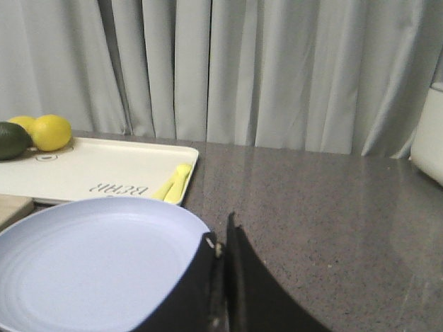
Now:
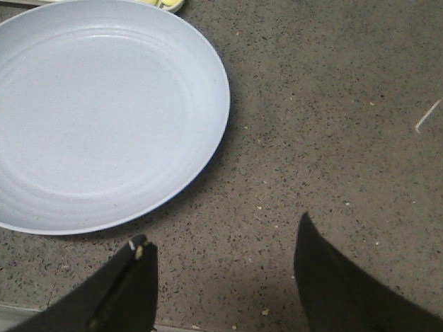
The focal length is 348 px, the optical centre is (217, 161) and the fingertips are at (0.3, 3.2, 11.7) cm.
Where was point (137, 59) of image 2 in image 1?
[143, 235]
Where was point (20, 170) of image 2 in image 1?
[36, 309]
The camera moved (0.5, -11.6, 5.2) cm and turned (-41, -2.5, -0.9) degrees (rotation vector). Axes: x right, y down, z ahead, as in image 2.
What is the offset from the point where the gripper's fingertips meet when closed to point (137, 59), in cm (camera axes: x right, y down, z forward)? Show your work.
In image 1: (143, 235)
Lens distortion: small
Without the rotation = (143, 235) rotated by (41, 2.5, 0.9) degrees = (153, -33)
Shift in y = -33 − 59 = -92 px
Pixels from centre = -33 − 161 = -194 px
Depth = (focal length × move down − pixels from centre × move ahead) / shift = (348 × (-11.6) − (-194) × 5.2) / (-92) = (-4036.8 − (-1008.8)) / (-92) = -3028 / (-92) = 32.9 cm
Right of the camera = (x − centre x) × depth / focal length = (137 − 217) × 32.9 / 348 = -7.6 cm
Down from the camera = (y − centre y) × depth / focal length = (59 − 161) × 32.9 / 348 = -9.6 cm
Offset = (right, down, depth) − fingertips = (-7.6, -9.6, 32.9) − (0.3, 3.2, 11.7) = (-7.9, -12.8, 21.2) cm
Would closing now pinch that exact spot? no
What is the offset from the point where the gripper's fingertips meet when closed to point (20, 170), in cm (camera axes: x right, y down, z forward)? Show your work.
In image 1: (36, 309)
Lens distortion: small
Without the rotation = (36, 309) rotated by (41, 2.5, 0.9) degrees = (60, 45)
Shift in y = 45 − 170 = -125 px
Pixels from centre = 45 − 161 = -116 px
Depth = (focal length × move down − pixels from centre × move ahead) / shift = (348 × (-11.6) − (-116) × 5.2) / (-125) = (-4036.8 − (-603.2)) / (-125) = -3433.6 / (-125) = 27.5 cm
Right of the camera ≈ -15.4 cm
Down from the camera ≈ 0.7 cm
Offset = (right, down, depth) − fingertips = (-15.4, 0.7, 27.5) − (0.3, 3.2, 11.7) = (-15.7, -2.5, 15.8) cm
Would closing now pinch that exact spot? no
